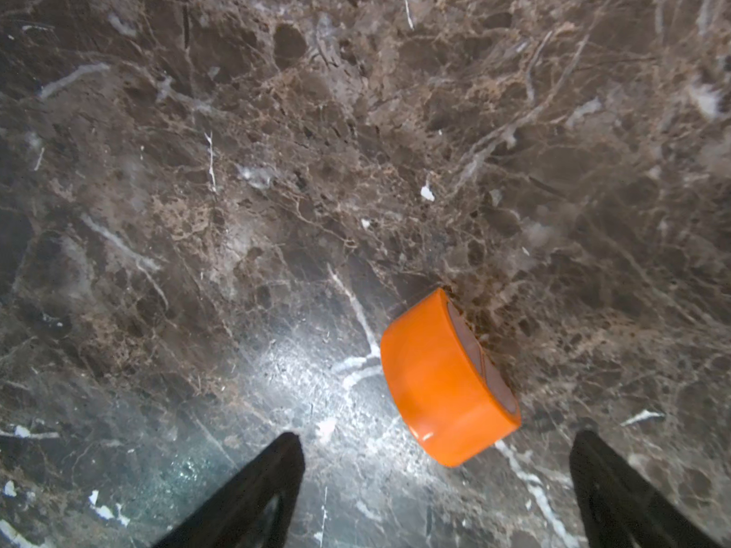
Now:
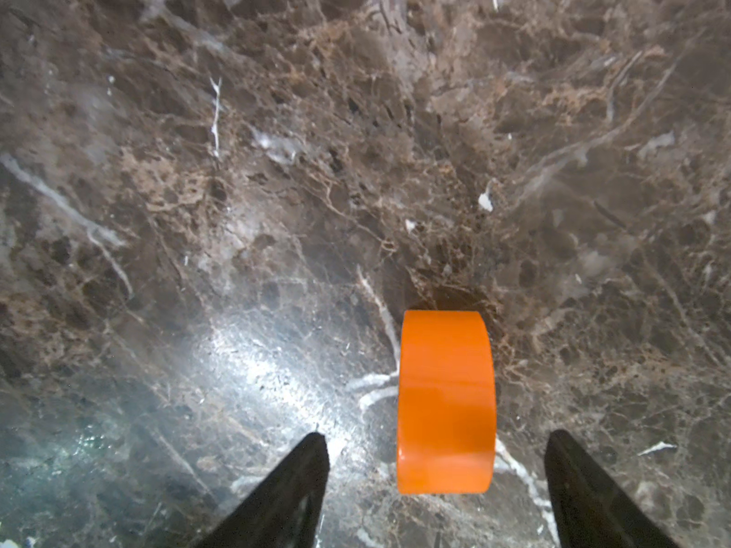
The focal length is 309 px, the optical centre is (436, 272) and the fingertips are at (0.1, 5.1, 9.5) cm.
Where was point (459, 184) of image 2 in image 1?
[402, 182]
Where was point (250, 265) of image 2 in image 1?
[246, 273]
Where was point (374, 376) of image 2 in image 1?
[353, 359]
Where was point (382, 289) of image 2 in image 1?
[349, 281]
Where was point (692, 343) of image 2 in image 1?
[660, 303]
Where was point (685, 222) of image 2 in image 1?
[628, 181]
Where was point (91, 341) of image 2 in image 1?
[145, 345]
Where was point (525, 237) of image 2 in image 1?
[468, 220]
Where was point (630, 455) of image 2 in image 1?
[613, 425]
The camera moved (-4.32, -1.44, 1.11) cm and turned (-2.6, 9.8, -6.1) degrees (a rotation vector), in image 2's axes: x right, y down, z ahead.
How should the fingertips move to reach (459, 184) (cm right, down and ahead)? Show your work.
Same point in image 1: (402, 182)
Lens distortion: small
Corrected for the turn = (402, 182) rotated by (2.6, -9.8, 6.1) degrees = (357, 157)
Parallax in x = 357 - 459 = -102 px
Pixels from centre = 357 - 436 = -79 px
Depth = (focal length × move right - pixels from centre × move ahead) / parallax = (309 × (-4.32) - (-79) × 1.11) / (-102) = (-1334.88 - (-87.69)) / (-102) = -1247.19 / (-102) = 12.2 cm
Right of the camera ≈ 0.9 cm
Down from the camera ≈ -3.2 cm
Offset = (right, down, depth) - fingertips = (0.9, -3.2, 12.2) - (0.1, 5.1, 9.5) = (0.8, -8.3, 2.7) cm
Between the fingers? no
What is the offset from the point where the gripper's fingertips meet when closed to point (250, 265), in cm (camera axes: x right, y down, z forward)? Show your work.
Same point in image 1: (246, 273)
Lens distortion: small
Corrected for the turn = (246, 273) rotated by (2.6, -9.8, 6.1) degrees = (165, 232)
Parallax in x = 165 - 250 = -85 px
Pixels from centre = 165 - 436 = -271 px
Depth = (focal length × move right - pixels from centre × move ahead) / parallax = (309 × (-4.32) - (-271) × 1.11) / (-85) = (-1334.88 - (-300.81)) / (-85) = -1034.07 / (-85) = 12.2 cm
Right of the camera = (x - centre x) × depth / focal length = (250 - 436) × 12.2 / 309 = -7.3 cm
Down from the camera = (y - centre y) × depth / focal length = (265 - 272) × 12.2 / 309 = -0.3 cm
Offset = (right, down, depth) - fingertips = (-7.3, -0.3, 12.2) - (0.1, 5.1, 9.5) = (-7.4, -5.4, 2.7) cm
Between the fingers? no
